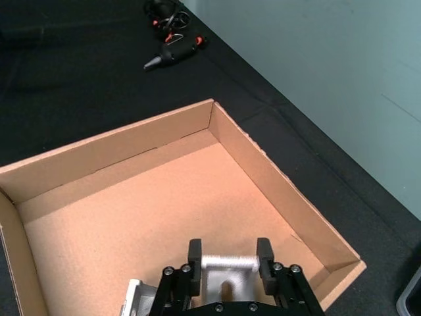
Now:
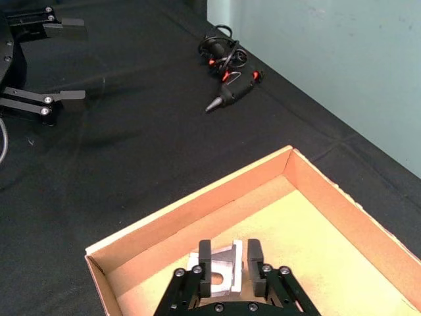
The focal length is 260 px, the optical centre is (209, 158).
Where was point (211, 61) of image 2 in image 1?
[155, 21]
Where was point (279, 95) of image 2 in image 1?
[220, 61]
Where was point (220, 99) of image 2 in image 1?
[159, 58]
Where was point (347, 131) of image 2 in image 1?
[278, 97]
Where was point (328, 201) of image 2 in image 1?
[241, 150]
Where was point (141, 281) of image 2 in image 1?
[51, 211]
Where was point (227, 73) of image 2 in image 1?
[170, 35]
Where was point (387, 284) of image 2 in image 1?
[282, 222]
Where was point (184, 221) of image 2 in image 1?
[101, 161]
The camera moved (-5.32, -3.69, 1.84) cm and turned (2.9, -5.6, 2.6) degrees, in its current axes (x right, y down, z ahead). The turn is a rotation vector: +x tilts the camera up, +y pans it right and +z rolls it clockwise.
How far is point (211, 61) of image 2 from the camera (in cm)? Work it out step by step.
Match in image 1: (155, 21)
Lens distortion: small
Without the rotation = (155, 21) rotated by (-2.9, 5.6, -2.6) degrees = (176, 41)
Disparity in x = 176 - 211 = -35 px
Pixels from centre = 176 - 209 = -33 px
Depth = (focal length · move right - pixels from centre · move ahead) / disparity = (260 · (-5.32) - (-33) · 1.84) / (-35) = (-1383.2 - (-60.72)) / (-35) = -1322.48 / (-35) = 37.8 cm
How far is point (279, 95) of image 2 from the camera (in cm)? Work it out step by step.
Match in image 1: (220, 61)
Lens distortion: small
Without the rotation = (220, 61) rotated by (-2.9, 5.6, -2.6) degrees = (241, 74)
Disparity in x = 241 - 279 = -38 px
Pixels from centre = 241 - 209 = 32 px
Depth = (focal length · move right - pixels from centre · move ahead) / disparity = (260 · (-5.32) - 32 · 1.84) / (-38) = (-1383.2 - 58.88) / (-38) = -1442.08 / (-38) = 37.9 cm
